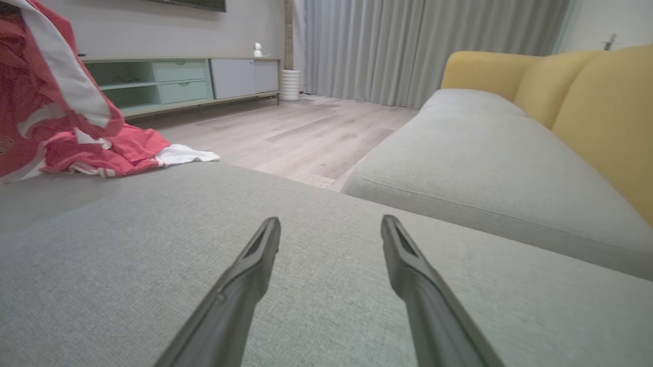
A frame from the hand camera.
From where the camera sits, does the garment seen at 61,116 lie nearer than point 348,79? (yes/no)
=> yes
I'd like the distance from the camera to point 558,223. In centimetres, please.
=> I'd say 38 centimetres.
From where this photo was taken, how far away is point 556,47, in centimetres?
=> About 235 centimetres.
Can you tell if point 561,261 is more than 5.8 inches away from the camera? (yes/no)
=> yes
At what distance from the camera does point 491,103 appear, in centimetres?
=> That's 143 centimetres.
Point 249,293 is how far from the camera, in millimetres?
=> The camera is 76 millimetres from point 249,293.
